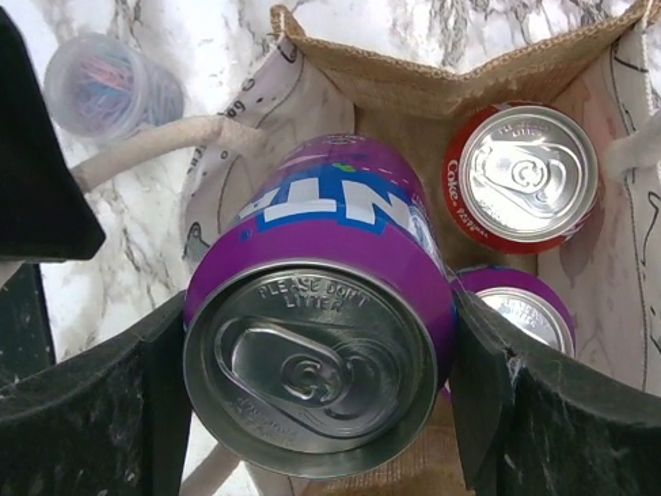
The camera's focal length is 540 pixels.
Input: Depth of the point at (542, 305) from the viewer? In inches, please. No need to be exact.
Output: The distance from the camera to the point at (542, 305) is 8in.
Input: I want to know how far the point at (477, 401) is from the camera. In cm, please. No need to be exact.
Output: In camera coordinates, the point at (477, 401) has a depth of 11cm.
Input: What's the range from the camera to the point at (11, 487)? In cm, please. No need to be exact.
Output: The depth of the point at (11, 487) is 6cm.
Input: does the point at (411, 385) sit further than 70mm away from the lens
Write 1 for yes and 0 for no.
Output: 1
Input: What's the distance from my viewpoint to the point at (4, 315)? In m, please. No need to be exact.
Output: The estimated depth of the point at (4, 315) from the camera is 0.38m.
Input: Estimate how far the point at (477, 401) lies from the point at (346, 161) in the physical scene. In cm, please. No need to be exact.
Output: The estimated distance from the point at (477, 401) to the point at (346, 161) is 8cm.
